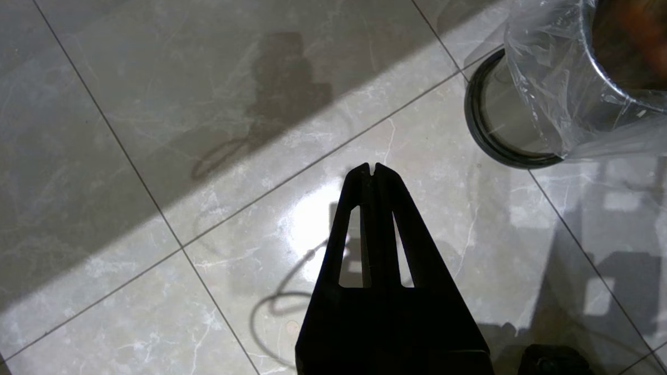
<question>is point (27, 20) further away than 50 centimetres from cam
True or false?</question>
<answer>true</answer>
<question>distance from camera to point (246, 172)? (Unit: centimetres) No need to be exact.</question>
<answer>69 centimetres</answer>
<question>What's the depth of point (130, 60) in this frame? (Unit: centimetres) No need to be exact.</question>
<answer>71 centimetres</answer>
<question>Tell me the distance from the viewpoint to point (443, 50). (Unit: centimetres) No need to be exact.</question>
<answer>70 centimetres</answer>
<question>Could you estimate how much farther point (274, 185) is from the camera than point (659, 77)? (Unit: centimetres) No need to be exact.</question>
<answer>24 centimetres</answer>
